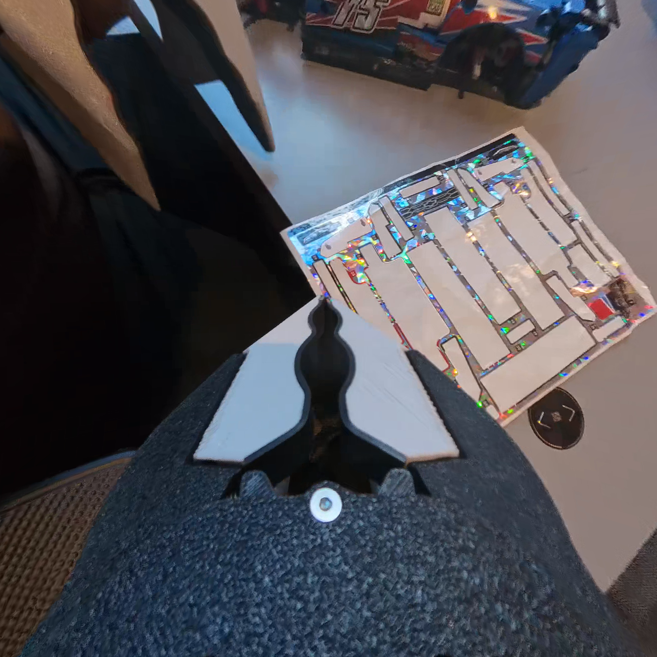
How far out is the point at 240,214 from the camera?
21.7cm

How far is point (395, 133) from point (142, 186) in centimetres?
16.6

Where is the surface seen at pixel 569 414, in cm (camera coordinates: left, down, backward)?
(-14.1, 5.0, -16.1)

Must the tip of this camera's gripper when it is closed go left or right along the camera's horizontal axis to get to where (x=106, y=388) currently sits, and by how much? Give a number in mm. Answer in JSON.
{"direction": "left", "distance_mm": 172}

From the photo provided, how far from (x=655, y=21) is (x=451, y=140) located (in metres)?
0.280

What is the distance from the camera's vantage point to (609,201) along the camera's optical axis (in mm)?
203

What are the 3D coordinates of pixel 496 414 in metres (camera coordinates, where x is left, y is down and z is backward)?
(-0.095, 0.049, -0.156)

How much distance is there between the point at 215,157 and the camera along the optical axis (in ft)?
0.699

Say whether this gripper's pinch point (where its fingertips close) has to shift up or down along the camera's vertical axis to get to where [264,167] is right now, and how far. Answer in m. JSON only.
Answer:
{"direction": "up", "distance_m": 0.089}

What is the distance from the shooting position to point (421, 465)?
0.063 meters

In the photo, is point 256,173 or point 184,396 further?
point 184,396

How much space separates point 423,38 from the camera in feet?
0.605

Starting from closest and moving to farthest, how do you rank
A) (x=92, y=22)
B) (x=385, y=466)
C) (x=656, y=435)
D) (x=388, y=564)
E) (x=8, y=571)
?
(x=388, y=564), (x=385, y=466), (x=8, y=571), (x=92, y=22), (x=656, y=435)

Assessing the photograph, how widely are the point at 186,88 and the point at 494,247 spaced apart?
244mm

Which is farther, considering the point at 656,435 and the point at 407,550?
the point at 656,435

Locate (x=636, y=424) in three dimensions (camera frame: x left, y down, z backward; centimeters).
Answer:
(-18.3, 5.7, -16.4)

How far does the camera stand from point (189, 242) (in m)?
0.252

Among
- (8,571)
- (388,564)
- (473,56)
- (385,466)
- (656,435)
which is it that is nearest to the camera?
(388,564)

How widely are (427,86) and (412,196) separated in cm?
9.5

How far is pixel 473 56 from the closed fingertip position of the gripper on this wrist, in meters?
0.208

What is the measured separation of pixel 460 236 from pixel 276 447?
0.177 metres

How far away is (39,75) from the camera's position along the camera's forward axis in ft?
0.324

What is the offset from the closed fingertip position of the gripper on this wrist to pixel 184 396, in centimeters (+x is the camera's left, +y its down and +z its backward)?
(11.7, 7.0, -7.3)

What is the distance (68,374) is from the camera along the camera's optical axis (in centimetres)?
20.1

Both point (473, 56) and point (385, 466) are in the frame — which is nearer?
point (385, 466)

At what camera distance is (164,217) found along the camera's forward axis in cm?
26.1

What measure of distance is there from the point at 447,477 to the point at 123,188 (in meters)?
0.351
